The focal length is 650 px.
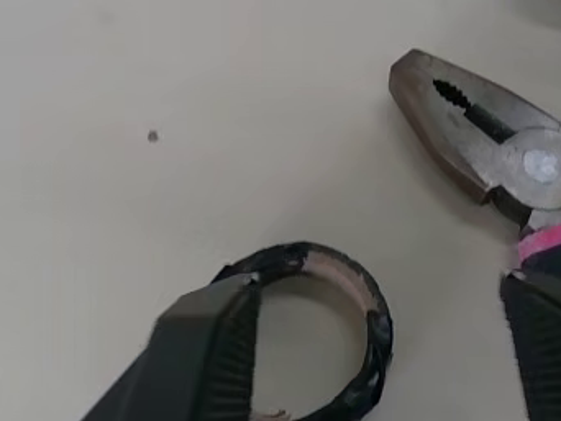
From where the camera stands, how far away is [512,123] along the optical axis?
15.1 centimetres

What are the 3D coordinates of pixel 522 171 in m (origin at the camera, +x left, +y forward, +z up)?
(-0.056, 0.146, 0.009)

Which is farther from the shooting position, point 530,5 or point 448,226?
point 530,5

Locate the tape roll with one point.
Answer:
(363, 338)

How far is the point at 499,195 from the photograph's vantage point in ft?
0.486

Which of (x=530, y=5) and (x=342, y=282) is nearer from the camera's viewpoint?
(x=342, y=282)

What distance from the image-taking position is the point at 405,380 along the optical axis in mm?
138

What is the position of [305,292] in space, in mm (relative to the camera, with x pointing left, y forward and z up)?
(-6, 152, -20)

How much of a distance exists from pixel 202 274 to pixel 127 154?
0.042m

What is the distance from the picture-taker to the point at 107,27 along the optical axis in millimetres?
197

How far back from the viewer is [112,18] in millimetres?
198

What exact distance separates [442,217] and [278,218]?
0.133 ft

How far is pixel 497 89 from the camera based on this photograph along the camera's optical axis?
15.6 centimetres

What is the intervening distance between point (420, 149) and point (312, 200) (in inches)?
1.22

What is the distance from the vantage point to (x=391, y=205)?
0.159 m

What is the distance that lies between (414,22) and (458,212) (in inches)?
2.39

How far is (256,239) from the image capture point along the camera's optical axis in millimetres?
160
